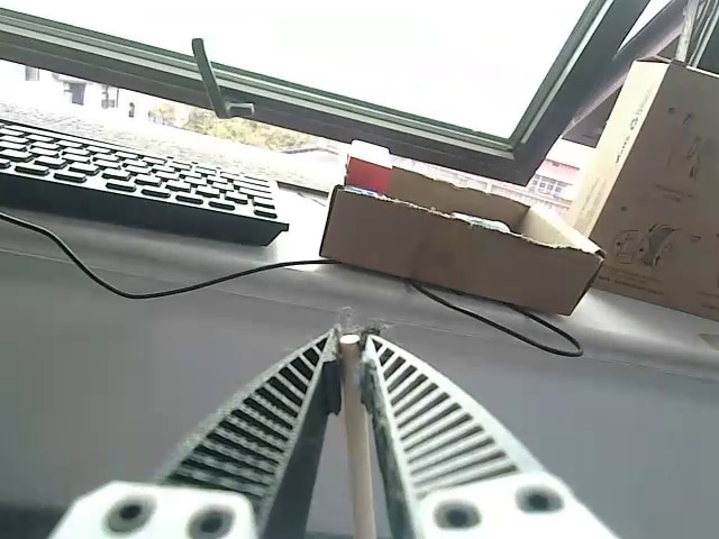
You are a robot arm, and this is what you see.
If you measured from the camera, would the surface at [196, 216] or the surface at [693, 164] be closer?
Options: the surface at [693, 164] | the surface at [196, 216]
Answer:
the surface at [196, 216]
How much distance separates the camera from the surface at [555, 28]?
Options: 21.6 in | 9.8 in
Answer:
21.6 in
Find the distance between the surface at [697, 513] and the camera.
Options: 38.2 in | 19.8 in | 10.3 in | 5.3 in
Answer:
19.8 in
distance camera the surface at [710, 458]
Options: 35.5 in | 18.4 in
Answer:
18.4 in
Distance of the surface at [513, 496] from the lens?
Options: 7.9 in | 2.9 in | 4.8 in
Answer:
2.9 in
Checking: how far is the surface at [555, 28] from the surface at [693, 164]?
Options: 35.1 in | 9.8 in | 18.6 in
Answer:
9.8 in
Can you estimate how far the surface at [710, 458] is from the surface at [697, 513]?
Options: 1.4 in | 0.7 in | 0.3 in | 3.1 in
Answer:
3.1 in
